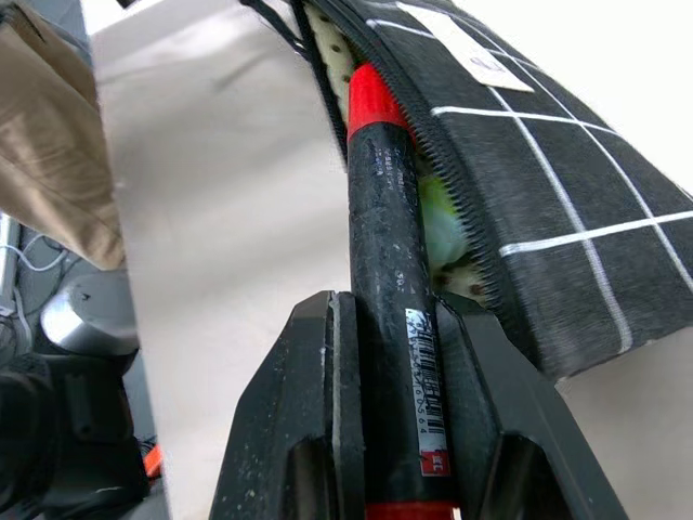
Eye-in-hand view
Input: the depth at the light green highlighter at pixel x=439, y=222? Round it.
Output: Looks like 11 centimetres.
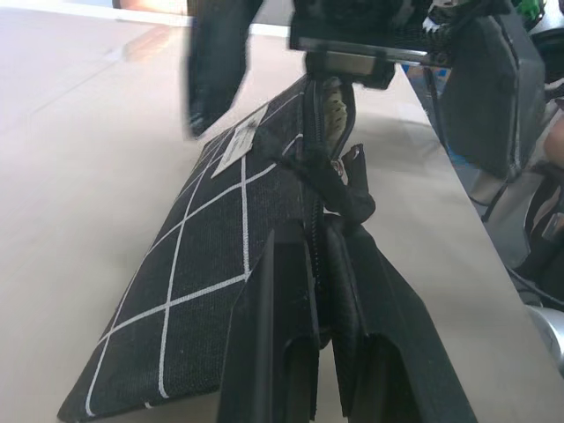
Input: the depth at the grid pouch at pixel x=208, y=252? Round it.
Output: Looks like 13 centimetres.
